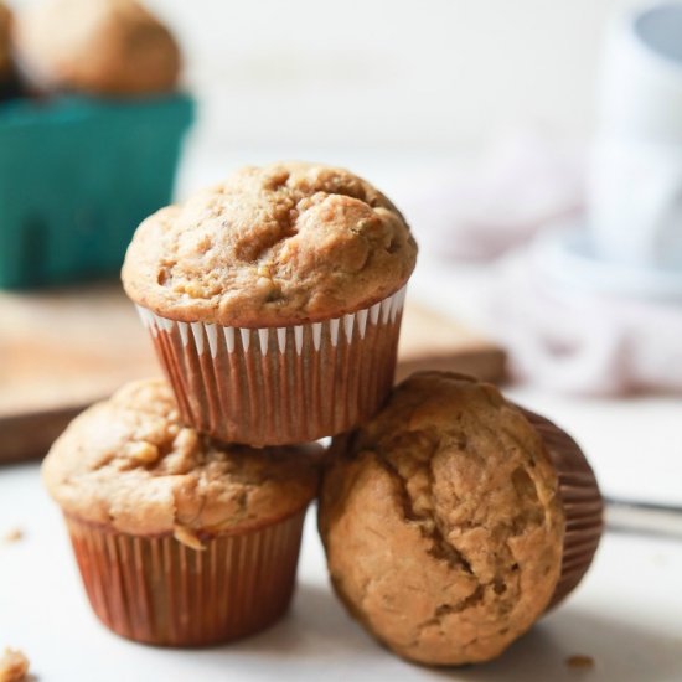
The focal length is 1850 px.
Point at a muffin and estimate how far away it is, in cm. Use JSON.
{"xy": [274, 301], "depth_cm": 41.5}
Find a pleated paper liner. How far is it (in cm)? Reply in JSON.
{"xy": [280, 375], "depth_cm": 42.8}
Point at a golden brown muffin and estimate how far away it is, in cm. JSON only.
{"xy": [443, 521], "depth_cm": 42.6}
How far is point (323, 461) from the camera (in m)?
0.453
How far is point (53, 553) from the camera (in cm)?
49.4
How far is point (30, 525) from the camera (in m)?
0.511
